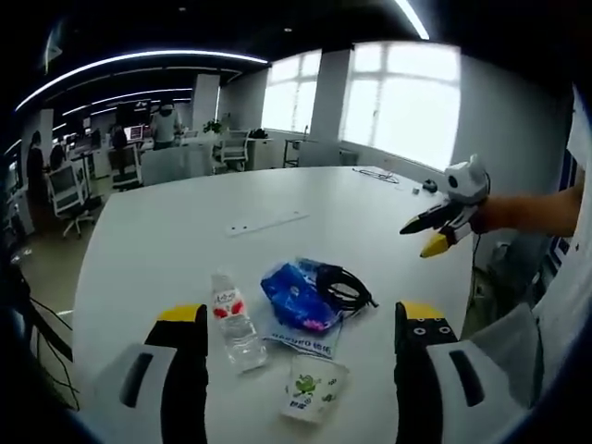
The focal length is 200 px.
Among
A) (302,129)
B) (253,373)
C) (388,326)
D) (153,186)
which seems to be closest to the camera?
(253,373)

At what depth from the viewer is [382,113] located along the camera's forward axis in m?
2.234

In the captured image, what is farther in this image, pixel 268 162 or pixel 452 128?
pixel 268 162

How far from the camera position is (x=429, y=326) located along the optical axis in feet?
0.227

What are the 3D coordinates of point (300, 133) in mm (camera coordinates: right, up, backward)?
(-17, 1638, -3453)

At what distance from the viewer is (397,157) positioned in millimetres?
2240

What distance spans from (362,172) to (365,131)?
53.72 inches

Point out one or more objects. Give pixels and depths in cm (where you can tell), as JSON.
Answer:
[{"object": "clear water bottle", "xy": [233, 319]}, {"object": "paper cup", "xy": [314, 388]}, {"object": "coiled black cable", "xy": [344, 287]}, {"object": "blue snack packet", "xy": [294, 296], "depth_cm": 30.6}, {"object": "white table", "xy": [166, 231], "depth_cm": 45.2}, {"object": "white printed wrapper", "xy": [305, 344], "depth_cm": 23.6}]

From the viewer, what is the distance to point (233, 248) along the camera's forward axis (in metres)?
0.447

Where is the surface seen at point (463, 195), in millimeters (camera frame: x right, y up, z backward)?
(267, 40, -235)

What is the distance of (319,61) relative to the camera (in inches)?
106.67

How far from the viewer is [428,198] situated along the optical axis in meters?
1.200

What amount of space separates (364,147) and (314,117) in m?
1.125

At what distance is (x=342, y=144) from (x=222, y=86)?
5.319m

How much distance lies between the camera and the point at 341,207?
0.775 meters

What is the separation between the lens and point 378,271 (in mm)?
436

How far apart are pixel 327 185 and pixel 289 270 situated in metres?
0.781

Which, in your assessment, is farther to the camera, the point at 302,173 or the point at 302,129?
the point at 302,129
